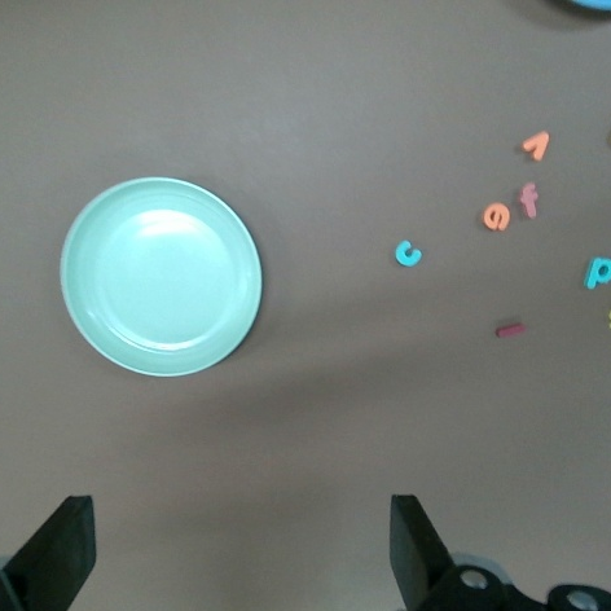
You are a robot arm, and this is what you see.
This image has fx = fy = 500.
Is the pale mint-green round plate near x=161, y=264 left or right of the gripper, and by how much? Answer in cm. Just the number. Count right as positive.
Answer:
-10.7
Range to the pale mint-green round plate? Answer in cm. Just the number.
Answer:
51.1
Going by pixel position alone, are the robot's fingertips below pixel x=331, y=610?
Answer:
no
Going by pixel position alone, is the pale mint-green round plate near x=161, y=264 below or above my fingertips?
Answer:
above
